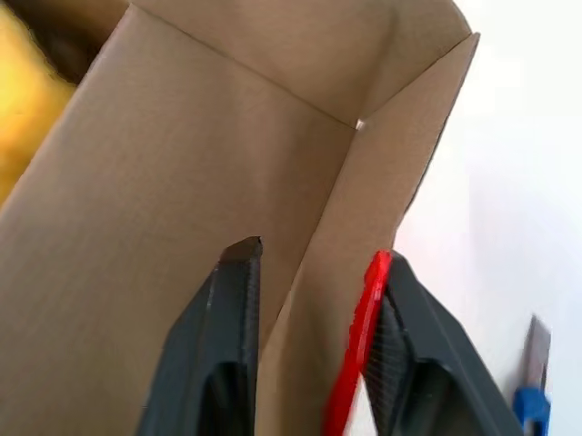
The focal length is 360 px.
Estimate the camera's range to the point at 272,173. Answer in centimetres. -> 13.9 cm
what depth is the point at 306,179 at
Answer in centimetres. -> 14.1 cm
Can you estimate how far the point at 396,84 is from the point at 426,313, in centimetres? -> 8.2 cm
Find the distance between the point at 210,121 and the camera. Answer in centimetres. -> 13.1 cm
